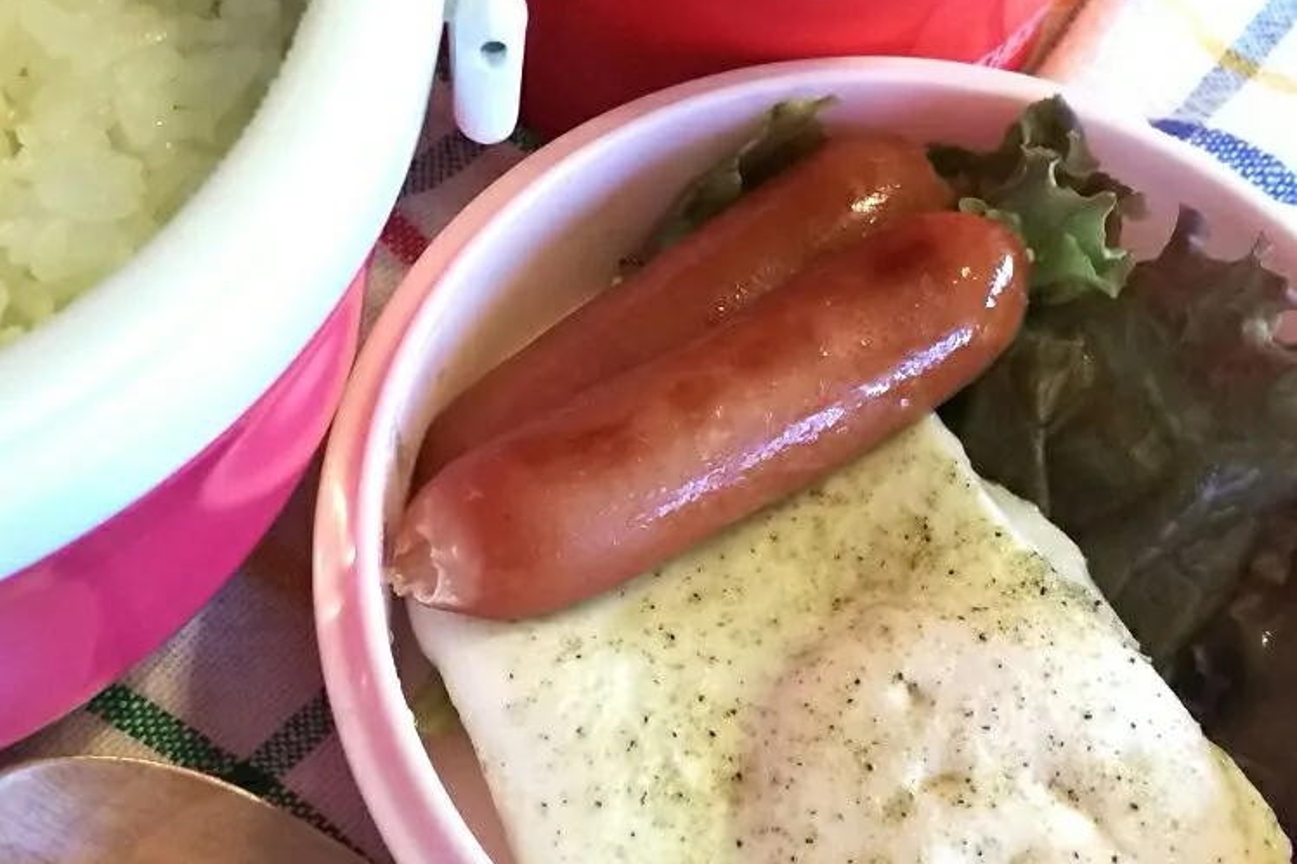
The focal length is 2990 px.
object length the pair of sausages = 76 mm
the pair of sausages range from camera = 322 mm
